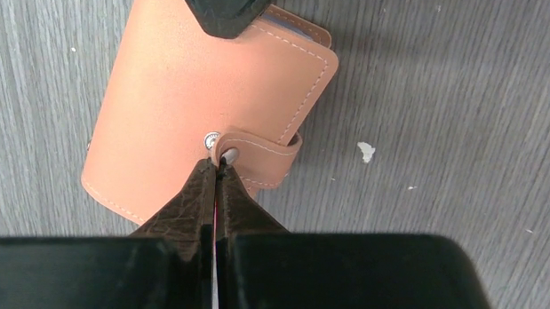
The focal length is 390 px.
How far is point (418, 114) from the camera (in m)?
0.16
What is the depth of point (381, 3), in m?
0.14
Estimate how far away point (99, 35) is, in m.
0.17
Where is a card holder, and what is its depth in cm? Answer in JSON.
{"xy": [211, 95], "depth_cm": 13.8}
